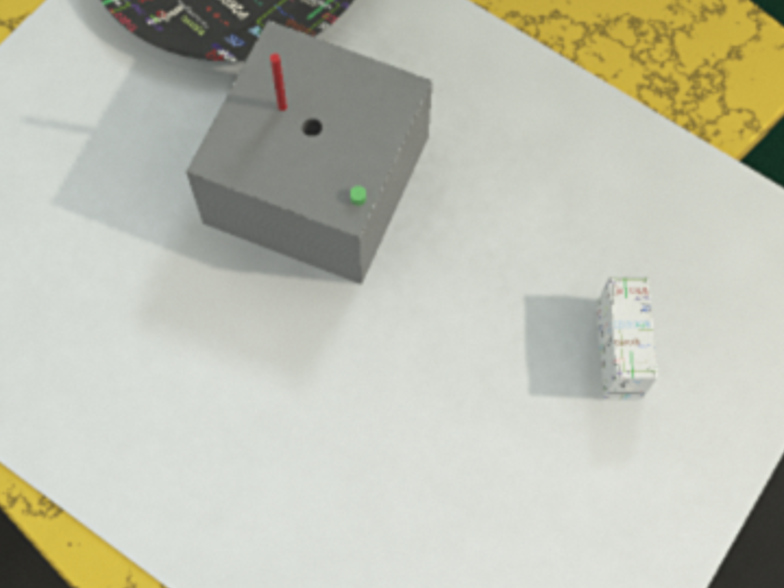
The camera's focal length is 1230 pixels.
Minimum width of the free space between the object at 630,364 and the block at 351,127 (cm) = 14.8
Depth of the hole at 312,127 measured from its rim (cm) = 2.2
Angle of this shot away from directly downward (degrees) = 21
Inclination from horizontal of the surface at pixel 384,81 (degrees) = 0
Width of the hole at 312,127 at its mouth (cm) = 1.3
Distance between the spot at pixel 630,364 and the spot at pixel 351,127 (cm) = 22.5
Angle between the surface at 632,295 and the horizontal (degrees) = 0
